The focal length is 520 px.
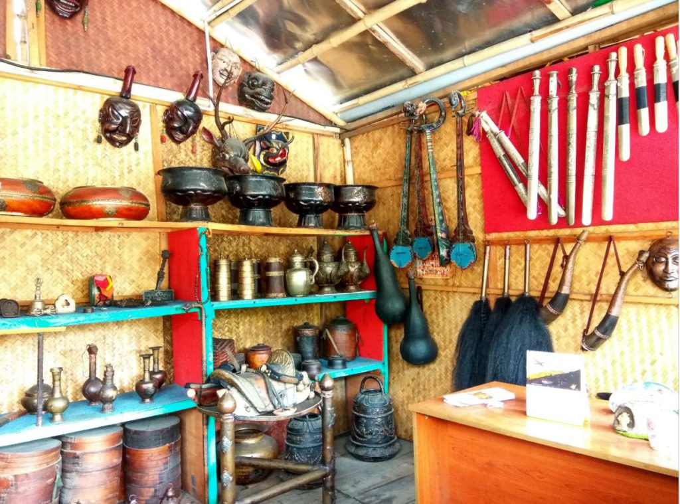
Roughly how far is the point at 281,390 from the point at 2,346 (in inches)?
61.7

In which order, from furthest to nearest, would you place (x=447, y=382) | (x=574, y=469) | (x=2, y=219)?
(x=447, y=382) > (x=2, y=219) > (x=574, y=469)

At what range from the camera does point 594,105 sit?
2.76 metres

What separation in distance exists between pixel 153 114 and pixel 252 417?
2076mm

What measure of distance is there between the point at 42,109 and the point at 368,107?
2245 mm

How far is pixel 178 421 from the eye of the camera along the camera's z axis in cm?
300

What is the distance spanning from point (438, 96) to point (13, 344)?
121 inches

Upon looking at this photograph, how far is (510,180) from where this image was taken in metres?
3.18

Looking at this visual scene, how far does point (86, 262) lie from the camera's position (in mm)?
3137

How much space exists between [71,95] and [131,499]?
235 cm

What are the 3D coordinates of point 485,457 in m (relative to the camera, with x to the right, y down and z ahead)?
(0.59, 0.84, 2.11)

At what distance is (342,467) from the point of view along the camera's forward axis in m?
3.47

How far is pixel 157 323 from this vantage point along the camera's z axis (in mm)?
3369

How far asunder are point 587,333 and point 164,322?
258cm

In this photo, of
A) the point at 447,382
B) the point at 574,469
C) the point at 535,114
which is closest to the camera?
the point at 574,469

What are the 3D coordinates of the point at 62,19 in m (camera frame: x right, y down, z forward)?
(-1.65, -1.38, 3.08)

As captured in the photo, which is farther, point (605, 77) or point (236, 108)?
point (236, 108)

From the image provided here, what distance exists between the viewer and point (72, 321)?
259cm

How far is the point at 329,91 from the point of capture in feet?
13.8

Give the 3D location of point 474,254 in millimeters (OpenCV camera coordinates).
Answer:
(877, 17, 3375)

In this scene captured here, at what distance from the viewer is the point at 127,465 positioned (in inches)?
113

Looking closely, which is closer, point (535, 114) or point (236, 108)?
point (535, 114)

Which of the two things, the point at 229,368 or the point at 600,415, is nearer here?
the point at 600,415
